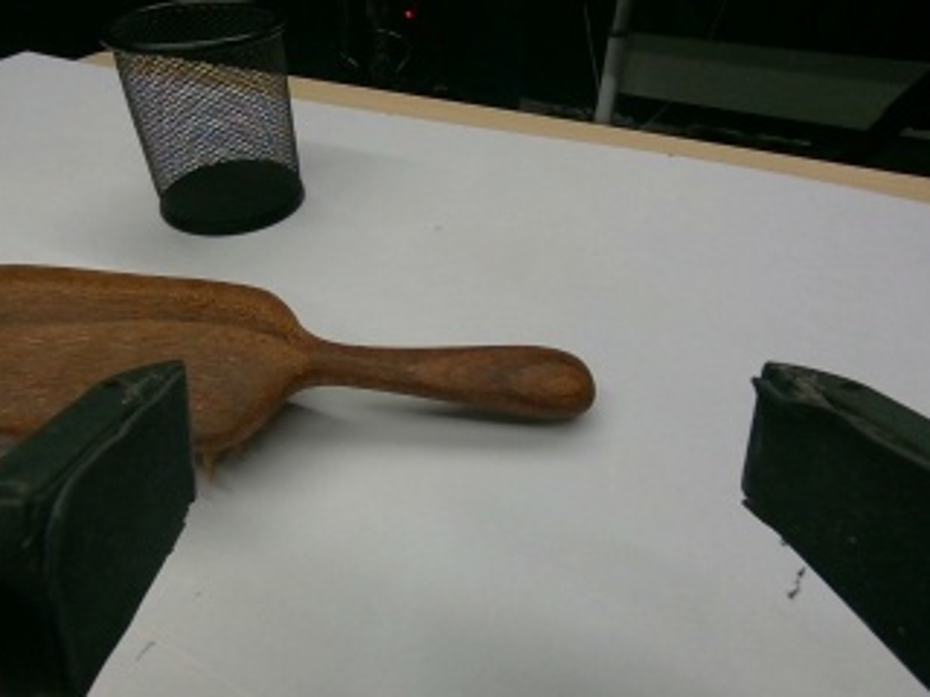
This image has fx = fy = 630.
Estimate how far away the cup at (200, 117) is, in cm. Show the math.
True size ≈ 7.6 cm
Edges: (136, 125), (289, 107)
Size in the image = √((289 - 136)² + (125 - 107)²) = 154 px
Distance from the camera = focal length × true size / size in the image = 630 × 7.6 / 154 = 31.1 cm
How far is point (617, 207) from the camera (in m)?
0.356
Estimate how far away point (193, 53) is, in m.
0.280
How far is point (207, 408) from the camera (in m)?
0.197
